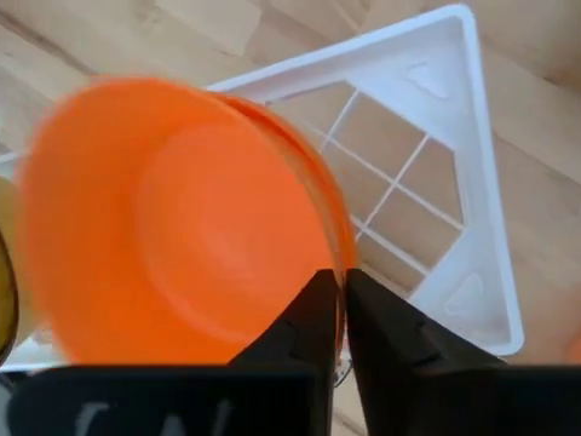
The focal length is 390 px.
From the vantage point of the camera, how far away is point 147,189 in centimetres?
16.1

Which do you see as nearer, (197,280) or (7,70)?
(197,280)

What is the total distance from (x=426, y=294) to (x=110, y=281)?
0.435ft

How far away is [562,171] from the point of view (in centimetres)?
26.5

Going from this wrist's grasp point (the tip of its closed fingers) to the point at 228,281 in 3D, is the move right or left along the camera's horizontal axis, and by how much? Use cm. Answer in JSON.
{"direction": "left", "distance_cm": 4.0}

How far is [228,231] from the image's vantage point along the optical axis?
6.10 inches

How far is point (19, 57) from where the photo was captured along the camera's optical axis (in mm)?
432

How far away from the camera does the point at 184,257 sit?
0.163m

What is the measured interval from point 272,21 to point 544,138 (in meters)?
0.227

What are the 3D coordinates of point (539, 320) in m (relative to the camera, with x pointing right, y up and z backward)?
(0.189, -0.078, -0.286)

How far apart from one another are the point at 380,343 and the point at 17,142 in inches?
20.25

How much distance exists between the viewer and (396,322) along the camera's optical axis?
72 mm

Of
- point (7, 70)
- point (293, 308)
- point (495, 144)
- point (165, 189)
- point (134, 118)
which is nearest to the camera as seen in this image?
point (293, 308)

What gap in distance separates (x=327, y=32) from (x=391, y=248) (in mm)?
181

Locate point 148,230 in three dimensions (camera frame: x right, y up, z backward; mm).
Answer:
(-59, -5, -165)

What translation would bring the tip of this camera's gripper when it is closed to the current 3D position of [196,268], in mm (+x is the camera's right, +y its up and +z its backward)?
(-53, 0, -53)

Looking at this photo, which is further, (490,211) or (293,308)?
(490,211)

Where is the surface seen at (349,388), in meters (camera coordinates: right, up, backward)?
(0.054, -0.156, -0.354)

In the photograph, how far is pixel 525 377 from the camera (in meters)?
0.034

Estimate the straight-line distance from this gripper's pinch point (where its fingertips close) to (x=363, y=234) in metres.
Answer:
0.221

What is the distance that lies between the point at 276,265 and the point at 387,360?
0.274 feet

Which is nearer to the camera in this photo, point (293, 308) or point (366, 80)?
point (293, 308)

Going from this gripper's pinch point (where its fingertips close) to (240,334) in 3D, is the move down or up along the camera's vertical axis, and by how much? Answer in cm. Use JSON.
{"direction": "down", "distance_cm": 2.7}

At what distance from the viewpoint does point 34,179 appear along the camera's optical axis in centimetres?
13.8

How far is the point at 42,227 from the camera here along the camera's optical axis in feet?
0.474

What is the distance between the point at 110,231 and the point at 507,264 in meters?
0.160

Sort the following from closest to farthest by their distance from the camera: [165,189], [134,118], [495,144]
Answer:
1. [134,118]
2. [165,189]
3. [495,144]
